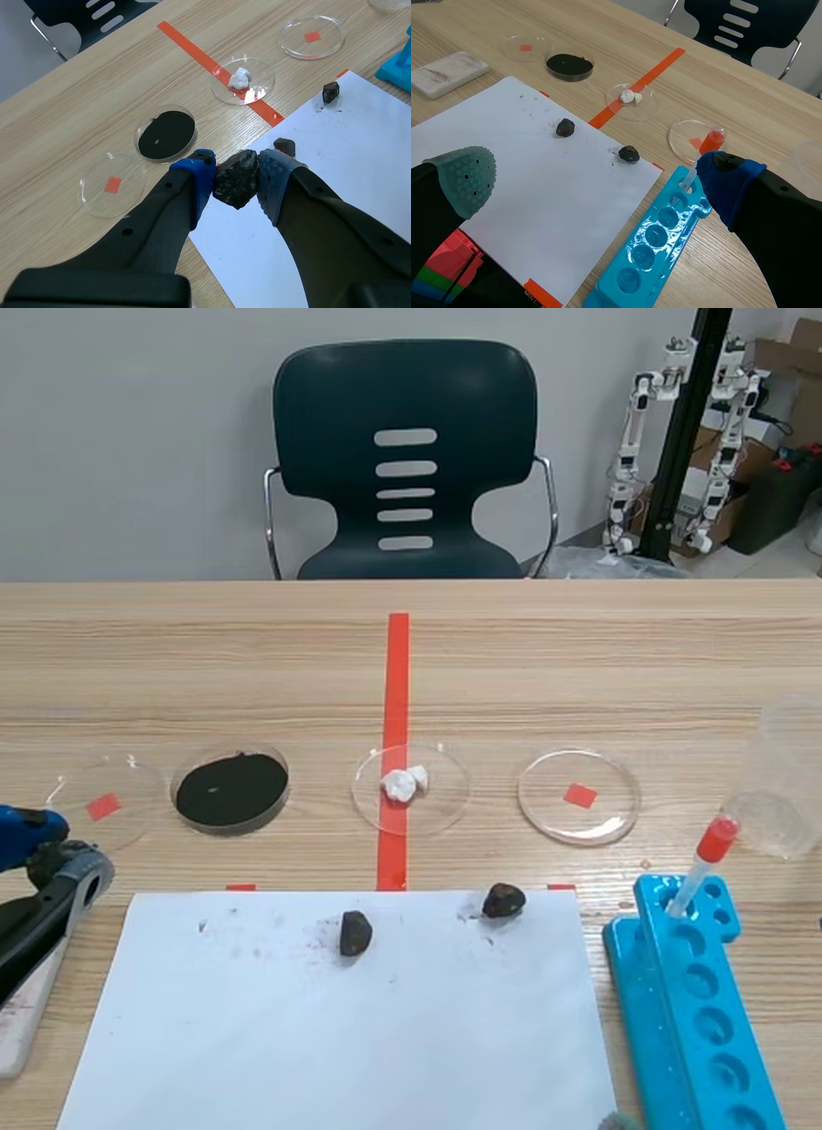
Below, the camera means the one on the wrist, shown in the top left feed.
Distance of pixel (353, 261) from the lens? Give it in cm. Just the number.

7.3

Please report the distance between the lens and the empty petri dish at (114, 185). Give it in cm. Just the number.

32.8

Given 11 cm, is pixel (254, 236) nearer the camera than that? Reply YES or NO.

NO

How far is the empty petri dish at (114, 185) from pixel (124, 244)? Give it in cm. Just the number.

27.7

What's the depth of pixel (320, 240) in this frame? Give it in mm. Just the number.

88

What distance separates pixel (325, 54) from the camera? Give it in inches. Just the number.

14.1

